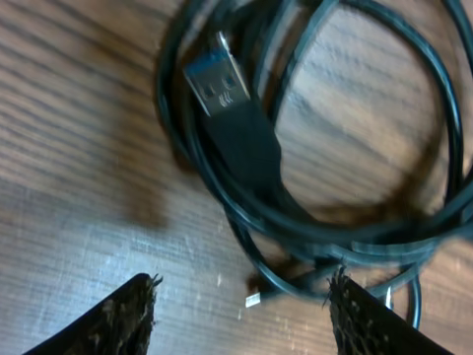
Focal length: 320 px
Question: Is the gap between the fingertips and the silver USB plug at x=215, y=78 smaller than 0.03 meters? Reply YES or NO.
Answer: NO

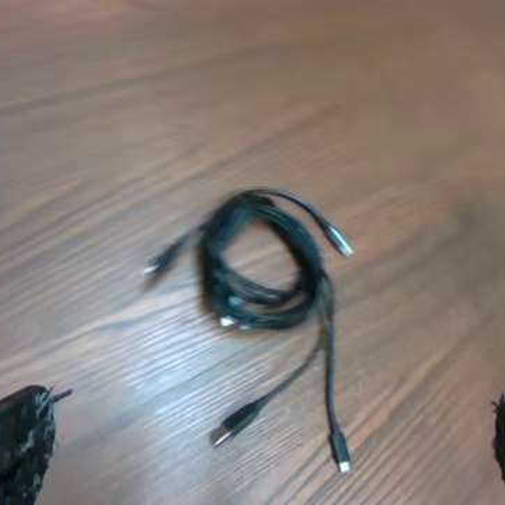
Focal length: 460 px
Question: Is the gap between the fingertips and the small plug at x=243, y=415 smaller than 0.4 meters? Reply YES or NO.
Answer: YES

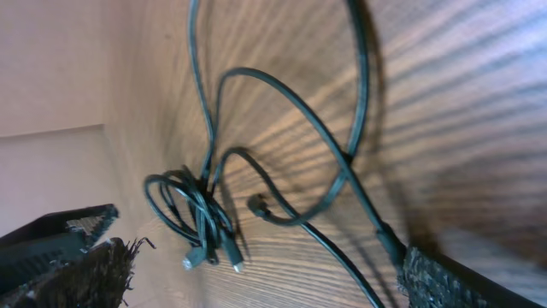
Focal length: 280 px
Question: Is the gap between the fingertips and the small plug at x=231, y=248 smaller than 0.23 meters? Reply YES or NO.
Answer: YES

